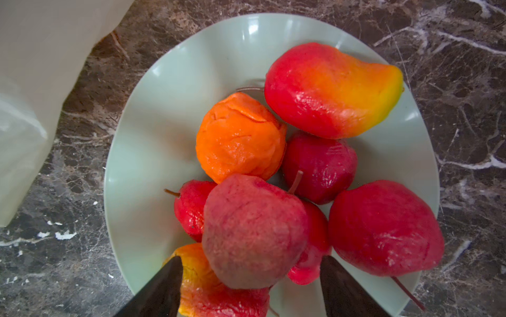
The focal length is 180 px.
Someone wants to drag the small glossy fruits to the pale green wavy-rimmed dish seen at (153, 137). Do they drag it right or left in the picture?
left
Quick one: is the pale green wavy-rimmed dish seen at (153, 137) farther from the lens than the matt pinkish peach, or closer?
farther
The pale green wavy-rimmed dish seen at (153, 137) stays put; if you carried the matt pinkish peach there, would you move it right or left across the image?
left
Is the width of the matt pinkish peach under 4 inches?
yes
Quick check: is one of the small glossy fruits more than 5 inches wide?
no
